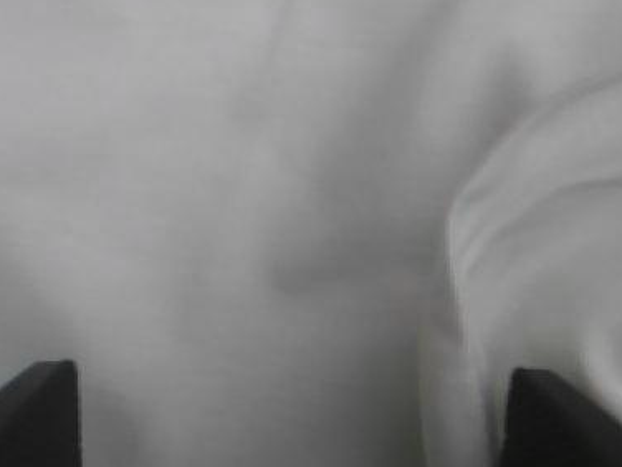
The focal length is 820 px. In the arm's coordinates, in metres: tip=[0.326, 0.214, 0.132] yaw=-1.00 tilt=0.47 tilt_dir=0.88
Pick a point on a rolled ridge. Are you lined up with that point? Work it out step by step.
Rolled ridge: at (464, 413)
Where the gripper would land: (319, 386)
Gap right in the picture ≈ 0.027 m
Gap up in the picture ≈ -0.001 m
Picture right, in the arm's axes = (cos(yaw), sin(yaw)) = (cos(-1.00), sin(-1.00)) = (0.540, -0.841)
Picture up, in the arm's axes = (-sin(yaw), cos(yaw)) = (0.841, 0.540)
Move = gap right × picture right + gap up × picture up = 0.027 × (0.540, -0.841) + (-0.001) × (0.841, 0.540) = (0.014, -0.023) m
Goal = tip + move = (0.326, 0.214) + (0.014, -0.023) = (0.340, 0.191) m
Length of the move = √(0.014² + (-0.023)²) = 0.027 m
Lined up (within 0.02 m)? 0.027 ≥ 0.02, so no
